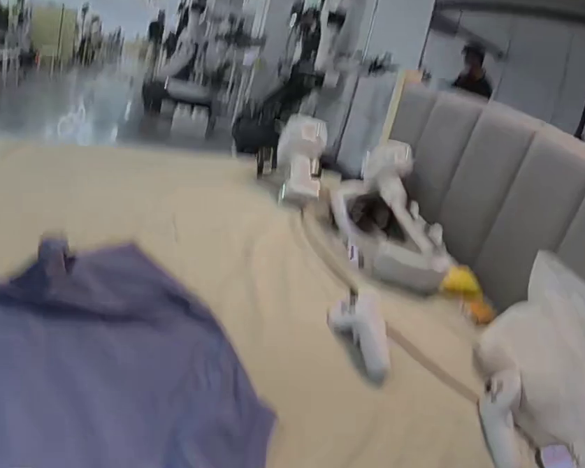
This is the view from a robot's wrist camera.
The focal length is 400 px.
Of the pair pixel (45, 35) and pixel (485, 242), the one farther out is pixel (45, 35).
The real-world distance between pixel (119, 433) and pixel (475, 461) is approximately 15.0 in.
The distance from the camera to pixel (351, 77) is 139.6 in.
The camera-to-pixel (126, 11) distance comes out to 215.9 in.
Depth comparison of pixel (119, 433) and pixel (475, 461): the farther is pixel (475, 461).
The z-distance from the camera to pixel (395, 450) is 13.9 in.
